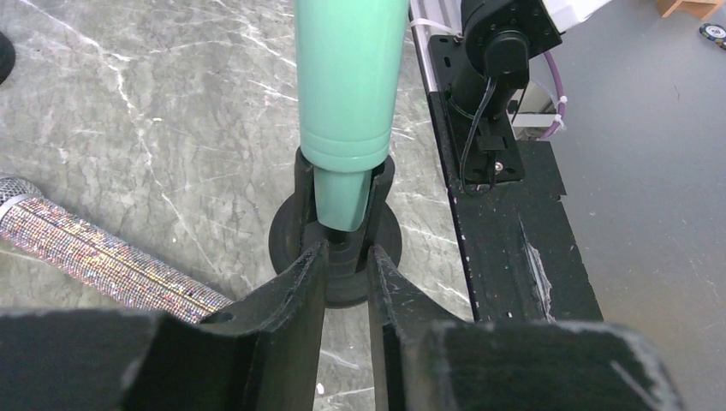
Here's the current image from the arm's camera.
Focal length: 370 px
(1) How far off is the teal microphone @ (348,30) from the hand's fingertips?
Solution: The distance separating the teal microphone @ (348,30) from the fingertips is 81 mm.
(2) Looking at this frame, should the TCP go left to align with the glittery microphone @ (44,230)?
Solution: Yes.
